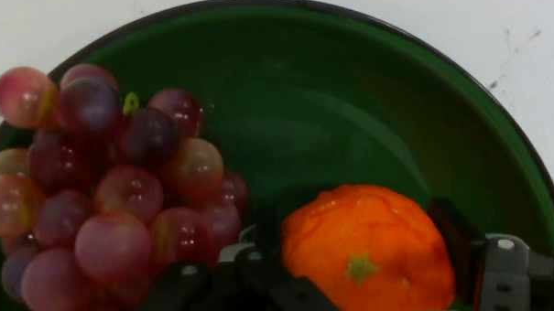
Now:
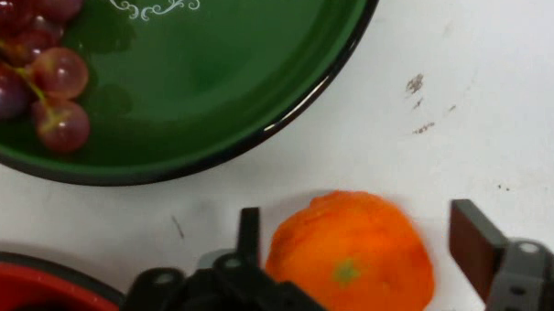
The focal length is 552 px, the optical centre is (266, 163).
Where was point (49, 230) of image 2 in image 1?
out of view
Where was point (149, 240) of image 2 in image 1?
out of view
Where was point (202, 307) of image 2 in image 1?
moved
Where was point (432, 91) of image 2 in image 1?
out of view
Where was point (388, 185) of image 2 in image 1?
out of view
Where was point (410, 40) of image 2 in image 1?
out of view
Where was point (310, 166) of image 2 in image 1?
out of view
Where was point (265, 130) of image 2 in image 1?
out of view
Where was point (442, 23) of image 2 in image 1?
out of view
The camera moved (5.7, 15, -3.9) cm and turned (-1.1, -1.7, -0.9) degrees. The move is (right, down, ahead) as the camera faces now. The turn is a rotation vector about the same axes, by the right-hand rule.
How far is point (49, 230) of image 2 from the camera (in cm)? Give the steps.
Same point in image 1: out of view, so can't triangulate
Estimated depth ≈ 24.9 cm
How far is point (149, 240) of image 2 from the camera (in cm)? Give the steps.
Same point in image 1: out of view, so can't triangulate
Estimated depth ≈ 24.4 cm
